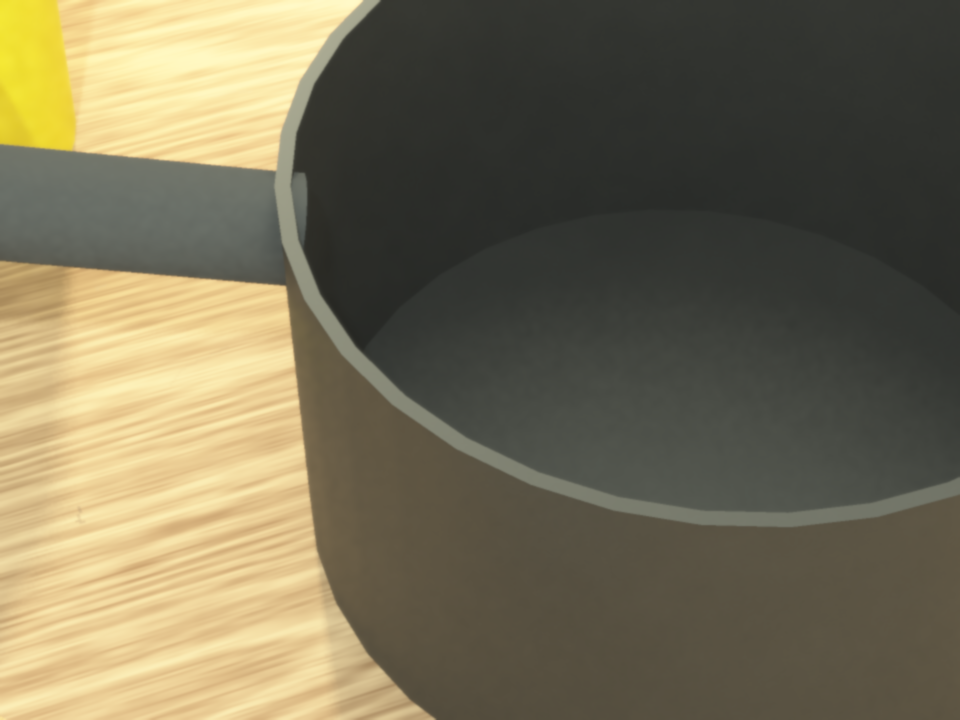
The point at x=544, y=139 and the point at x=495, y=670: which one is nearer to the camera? The point at x=495, y=670.
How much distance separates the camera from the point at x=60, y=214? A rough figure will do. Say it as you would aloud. Four hundred forty-nine millimetres.
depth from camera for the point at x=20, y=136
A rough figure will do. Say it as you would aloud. Five hundred seventy-one millimetres.
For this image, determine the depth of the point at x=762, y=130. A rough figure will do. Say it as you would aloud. Five hundred sixty-two millimetres.
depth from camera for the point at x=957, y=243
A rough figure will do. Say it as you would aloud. Five hundred fifty-one millimetres.
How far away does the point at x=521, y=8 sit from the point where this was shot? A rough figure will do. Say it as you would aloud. Five hundred twenty-seven millimetres.
